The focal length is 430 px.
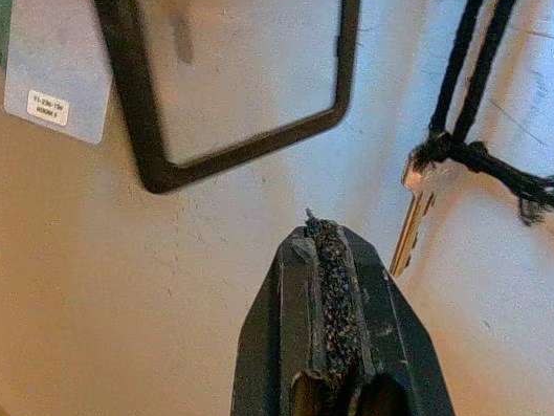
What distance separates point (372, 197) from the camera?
154mm

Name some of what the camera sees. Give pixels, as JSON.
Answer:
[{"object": "key", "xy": [416, 215]}]

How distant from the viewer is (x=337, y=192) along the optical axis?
0.527ft

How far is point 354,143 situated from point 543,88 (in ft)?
0.189

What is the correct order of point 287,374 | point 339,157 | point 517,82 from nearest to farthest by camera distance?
point 287,374, point 517,82, point 339,157

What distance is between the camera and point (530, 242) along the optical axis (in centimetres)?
13.0

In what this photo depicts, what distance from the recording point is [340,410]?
0.236ft

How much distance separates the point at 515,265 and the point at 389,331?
0.275 feet

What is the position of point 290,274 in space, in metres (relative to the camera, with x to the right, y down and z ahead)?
(0.003, 0.013, 0.083)

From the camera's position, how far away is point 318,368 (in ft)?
0.223

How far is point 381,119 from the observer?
0.139m

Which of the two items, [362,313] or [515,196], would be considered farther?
[515,196]

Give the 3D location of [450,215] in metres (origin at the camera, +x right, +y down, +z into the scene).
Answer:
(0.057, 0.002, 0.140)

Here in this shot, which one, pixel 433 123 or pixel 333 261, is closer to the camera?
pixel 333 261

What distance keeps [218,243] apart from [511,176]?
0.505 ft

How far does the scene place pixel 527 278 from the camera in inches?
5.36

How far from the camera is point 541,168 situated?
0.392 feet

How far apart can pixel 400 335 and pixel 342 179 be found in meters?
0.088
